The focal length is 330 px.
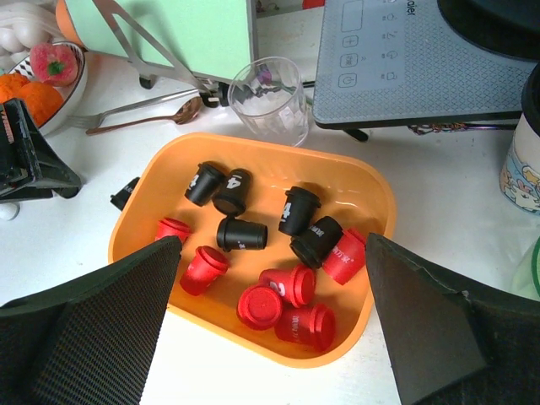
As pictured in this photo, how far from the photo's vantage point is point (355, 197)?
0.309 meters

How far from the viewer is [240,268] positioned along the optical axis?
32.7cm

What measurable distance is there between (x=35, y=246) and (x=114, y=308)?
439mm

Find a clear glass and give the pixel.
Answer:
[270, 100]

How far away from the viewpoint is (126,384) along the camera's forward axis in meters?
0.098

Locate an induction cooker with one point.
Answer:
[422,59]

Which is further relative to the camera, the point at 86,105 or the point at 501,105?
the point at 86,105

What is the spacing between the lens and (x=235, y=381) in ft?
0.943

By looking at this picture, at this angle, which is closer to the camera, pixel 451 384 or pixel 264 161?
pixel 451 384

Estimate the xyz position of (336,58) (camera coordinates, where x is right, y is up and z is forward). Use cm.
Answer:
(6.5, 14.9, 33.7)

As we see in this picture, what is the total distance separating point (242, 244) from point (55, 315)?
245 millimetres

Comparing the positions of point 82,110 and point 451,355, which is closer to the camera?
point 451,355

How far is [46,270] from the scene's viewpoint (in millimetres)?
412

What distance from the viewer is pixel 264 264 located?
321mm

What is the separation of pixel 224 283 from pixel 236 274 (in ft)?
0.049

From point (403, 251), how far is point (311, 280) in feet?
0.578

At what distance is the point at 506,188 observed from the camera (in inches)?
10.67

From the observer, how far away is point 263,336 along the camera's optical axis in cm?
26.8

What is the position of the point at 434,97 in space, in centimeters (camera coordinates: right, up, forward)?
(14.1, 9.3, 28.5)
